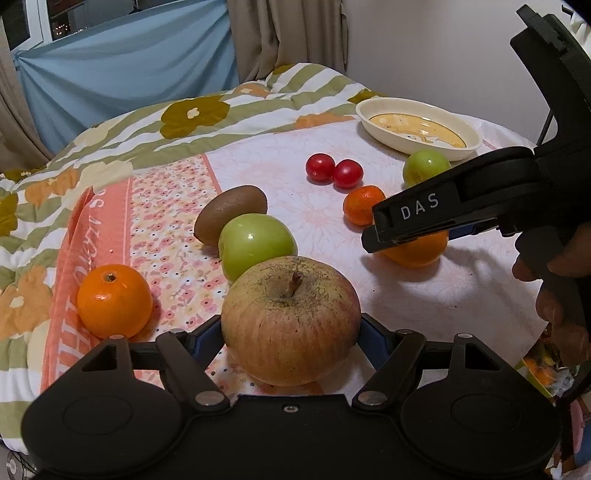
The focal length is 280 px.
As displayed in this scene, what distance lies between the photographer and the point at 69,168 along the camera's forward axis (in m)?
0.701

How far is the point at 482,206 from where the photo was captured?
3.33 inches

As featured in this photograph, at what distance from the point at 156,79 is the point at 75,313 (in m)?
1.435

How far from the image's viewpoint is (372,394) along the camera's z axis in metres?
0.062

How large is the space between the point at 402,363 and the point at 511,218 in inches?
3.36

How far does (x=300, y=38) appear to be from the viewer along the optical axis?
104.6 centimetres

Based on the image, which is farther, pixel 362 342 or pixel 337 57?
pixel 337 57

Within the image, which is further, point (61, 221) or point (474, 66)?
point (474, 66)

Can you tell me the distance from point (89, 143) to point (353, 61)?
138.7cm

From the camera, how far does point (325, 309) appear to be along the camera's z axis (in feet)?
0.392

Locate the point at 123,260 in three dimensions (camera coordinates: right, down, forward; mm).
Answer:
(-156, 3, 223)

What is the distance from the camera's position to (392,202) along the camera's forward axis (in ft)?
0.389

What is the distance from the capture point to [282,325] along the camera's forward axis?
0.115 metres

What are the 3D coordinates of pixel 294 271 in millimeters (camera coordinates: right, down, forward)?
(2, 7, 137)

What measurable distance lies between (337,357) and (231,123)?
835 mm

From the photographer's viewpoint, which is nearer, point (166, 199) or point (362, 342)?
point (362, 342)

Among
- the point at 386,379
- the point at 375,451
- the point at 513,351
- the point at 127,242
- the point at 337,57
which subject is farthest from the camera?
the point at 337,57

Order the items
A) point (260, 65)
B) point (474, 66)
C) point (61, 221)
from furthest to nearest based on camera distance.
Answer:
point (260, 65) > point (474, 66) > point (61, 221)

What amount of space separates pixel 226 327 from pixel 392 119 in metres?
0.420

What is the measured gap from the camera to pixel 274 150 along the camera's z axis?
0.338 m

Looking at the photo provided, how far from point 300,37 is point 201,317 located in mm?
1424

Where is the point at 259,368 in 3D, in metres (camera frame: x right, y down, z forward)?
(-0.015, 0.051, 0.119)

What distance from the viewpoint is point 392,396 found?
0.060m
